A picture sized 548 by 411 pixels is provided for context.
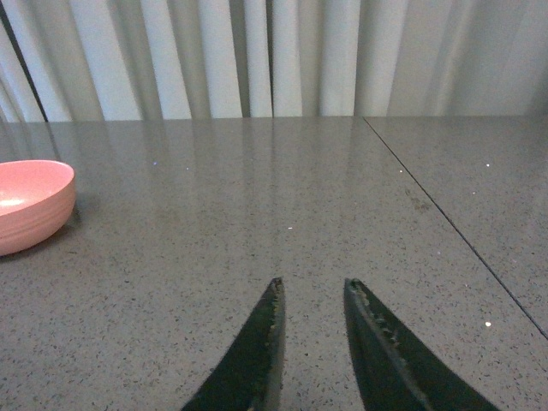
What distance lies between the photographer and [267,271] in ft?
0.95

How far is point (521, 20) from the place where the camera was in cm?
64.3

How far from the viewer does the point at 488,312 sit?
249 mm

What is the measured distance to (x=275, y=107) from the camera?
701 millimetres

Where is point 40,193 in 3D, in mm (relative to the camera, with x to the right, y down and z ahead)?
(-263, -19, 381)

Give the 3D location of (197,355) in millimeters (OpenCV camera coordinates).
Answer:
(-50, 95, 220)

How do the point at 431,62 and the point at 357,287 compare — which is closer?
the point at 357,287

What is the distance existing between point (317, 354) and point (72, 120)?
73.1 cm

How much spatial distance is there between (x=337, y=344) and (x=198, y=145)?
0.43 meters

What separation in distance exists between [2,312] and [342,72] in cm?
63.3

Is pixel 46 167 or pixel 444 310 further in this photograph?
pixel 46 167

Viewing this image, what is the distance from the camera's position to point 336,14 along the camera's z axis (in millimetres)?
616

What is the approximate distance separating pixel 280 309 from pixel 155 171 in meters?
0.44

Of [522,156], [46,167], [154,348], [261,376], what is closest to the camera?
[261,376]

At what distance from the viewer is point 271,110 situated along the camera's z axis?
0.71m

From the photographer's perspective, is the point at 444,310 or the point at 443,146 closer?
the point at 444,310

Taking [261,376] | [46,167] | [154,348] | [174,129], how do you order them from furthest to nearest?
[174,129]
[46,167]
[154,348]
[261,376]

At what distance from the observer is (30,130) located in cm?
65.2

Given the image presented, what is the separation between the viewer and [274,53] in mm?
647

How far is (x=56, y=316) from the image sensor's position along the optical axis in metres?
0.25

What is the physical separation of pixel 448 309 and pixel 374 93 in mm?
549

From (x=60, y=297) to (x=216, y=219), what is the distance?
0.511ft

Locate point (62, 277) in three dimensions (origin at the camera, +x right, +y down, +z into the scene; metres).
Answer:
(-0.178, 0.058, 0.285)
